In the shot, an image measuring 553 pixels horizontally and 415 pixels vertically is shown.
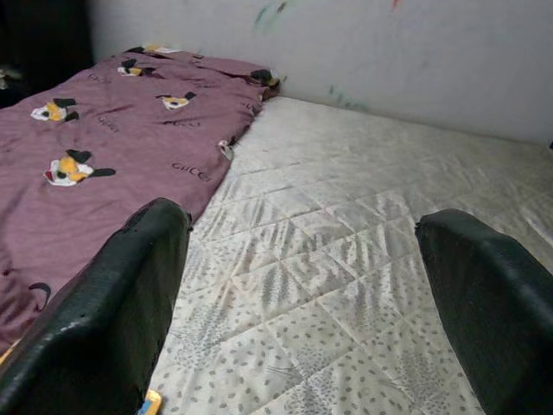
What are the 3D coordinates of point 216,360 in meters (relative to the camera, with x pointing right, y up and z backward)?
(-0.075, -0.201, -0.454)

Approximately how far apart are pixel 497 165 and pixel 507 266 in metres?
1.26

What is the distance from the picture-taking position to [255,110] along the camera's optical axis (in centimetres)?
116.1

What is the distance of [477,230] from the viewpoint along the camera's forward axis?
80 millimetres

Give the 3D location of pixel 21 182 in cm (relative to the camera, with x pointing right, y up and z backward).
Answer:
(-48.3, 4.2, -67.3)

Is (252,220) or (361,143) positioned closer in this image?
(252,220)

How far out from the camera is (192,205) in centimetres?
69.6

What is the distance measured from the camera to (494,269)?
6.9cm

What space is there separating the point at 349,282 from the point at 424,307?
0.419 ft

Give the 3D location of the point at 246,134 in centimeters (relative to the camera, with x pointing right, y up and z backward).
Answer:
(-8.3, 20.8, -104.7)

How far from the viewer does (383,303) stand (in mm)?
576

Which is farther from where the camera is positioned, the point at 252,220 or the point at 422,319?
the point at 252,220

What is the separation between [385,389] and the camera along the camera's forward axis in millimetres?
453

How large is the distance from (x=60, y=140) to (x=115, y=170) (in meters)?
0.19

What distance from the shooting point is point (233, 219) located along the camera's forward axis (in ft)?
2.31

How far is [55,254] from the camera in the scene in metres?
0.54

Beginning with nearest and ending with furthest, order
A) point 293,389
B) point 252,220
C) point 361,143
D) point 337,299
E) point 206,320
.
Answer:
point 293,389 < point 206,320 < point 337,299 < point 252,220 < point 361,143

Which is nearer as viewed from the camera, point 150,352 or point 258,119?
point 150,352

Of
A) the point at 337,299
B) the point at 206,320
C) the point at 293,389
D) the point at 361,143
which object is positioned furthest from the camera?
the point at 361,143

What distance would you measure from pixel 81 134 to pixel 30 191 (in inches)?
10.25

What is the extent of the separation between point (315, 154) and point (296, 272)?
1.574 ft

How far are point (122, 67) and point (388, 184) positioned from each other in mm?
1004

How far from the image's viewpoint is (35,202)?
0.63 m
